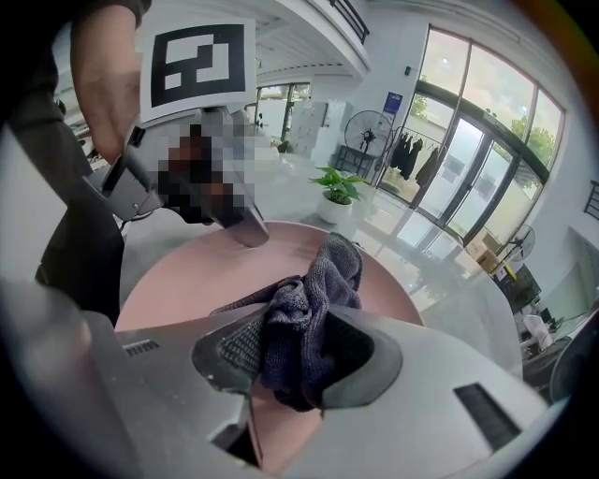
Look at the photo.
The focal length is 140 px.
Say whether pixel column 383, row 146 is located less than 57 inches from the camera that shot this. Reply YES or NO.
NO
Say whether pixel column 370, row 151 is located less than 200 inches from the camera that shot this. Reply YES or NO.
YES
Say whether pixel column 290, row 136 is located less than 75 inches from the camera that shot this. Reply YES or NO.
NO
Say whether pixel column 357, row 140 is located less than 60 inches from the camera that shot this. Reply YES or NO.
NO
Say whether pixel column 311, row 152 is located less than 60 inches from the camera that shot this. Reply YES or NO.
NO
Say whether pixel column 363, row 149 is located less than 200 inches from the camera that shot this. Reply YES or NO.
YES
